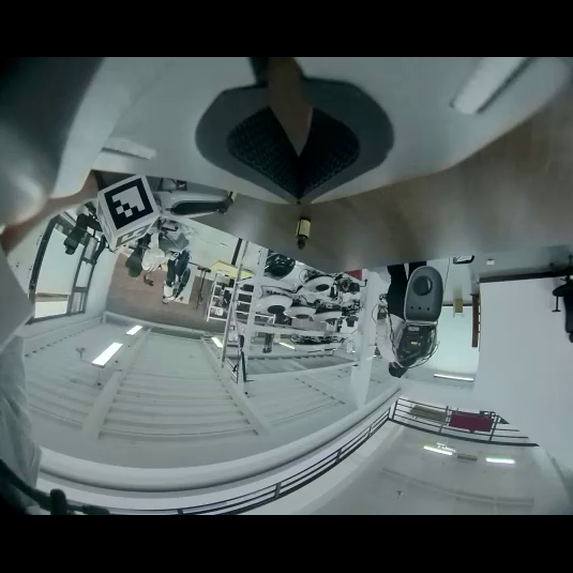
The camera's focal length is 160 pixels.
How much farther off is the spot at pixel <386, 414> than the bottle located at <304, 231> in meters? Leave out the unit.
3.03
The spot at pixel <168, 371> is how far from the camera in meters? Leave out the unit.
2.74
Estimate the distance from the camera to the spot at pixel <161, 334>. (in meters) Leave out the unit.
4.58
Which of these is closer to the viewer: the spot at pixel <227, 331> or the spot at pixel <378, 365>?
spot at pixel <227, 331>
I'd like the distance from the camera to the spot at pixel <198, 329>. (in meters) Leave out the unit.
5.18
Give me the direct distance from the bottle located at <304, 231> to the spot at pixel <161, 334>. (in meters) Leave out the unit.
6.17
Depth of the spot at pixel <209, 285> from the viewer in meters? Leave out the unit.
5.34
